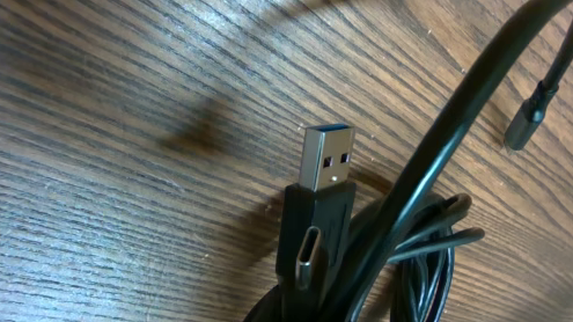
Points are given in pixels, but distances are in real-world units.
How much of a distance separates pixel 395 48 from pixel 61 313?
0.141m

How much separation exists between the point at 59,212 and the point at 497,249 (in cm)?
20.3

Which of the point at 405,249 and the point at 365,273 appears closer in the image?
the point at 365,273

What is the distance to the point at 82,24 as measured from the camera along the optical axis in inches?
3.84

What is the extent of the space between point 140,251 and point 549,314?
275mm

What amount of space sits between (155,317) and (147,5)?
0.101 m

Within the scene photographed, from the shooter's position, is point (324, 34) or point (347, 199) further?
point (324, 34)

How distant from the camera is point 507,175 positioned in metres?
0.179

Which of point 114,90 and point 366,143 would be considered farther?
point 366,143

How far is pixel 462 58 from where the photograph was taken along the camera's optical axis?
144mm

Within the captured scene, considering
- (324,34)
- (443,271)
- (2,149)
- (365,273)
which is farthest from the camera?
(443,271)

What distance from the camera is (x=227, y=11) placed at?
0.356 ft

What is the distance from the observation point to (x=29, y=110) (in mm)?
99

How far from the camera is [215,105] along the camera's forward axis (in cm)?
11.6

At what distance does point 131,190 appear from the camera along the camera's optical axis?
0.115 m

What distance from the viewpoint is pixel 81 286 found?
0.119 m

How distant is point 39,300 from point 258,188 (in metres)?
0.075

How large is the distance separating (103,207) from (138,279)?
1.12 inches

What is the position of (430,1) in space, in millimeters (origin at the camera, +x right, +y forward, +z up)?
(50, 131, 56)

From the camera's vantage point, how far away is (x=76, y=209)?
111mm

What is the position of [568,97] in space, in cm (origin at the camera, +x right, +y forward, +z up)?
(13.8, 17.6, 3.1)

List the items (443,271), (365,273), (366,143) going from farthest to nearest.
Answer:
1. (443,271)
2. (366,143)
3. (365,273)

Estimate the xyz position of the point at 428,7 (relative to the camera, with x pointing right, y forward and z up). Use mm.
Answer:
(50, 132, 54)
